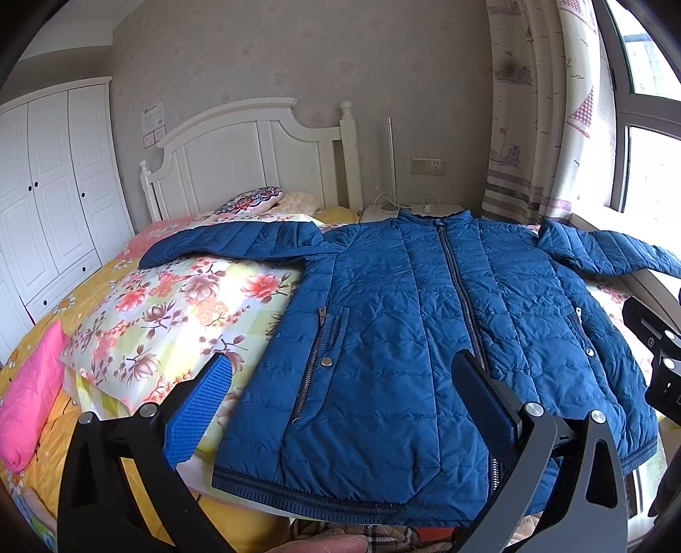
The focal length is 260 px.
camera-to-headboard at pixel (238,158) distance (cm) ... 129.4
depth at the blue jacket at pixel (426,332) (cm) ... 30.8
distance from camera to the floral quilt at pixel (179,315) (cm) ... 36.2
the spot at pixel (312,212) to the spot at pixel (424,347) depth separation (cm) ... 93.0
the spot at pixel (501,277) range from camera (cm) ... 37.8
the spot at pixel (423,141) depth (from camera) (cm) ... 113.7
dist the blue jacket at pixel (426,332) to the headboard at pixel (238,158) (cm) ... 142.6
measured depth of the spot at pixel (453,111) (cm) ... 101.8
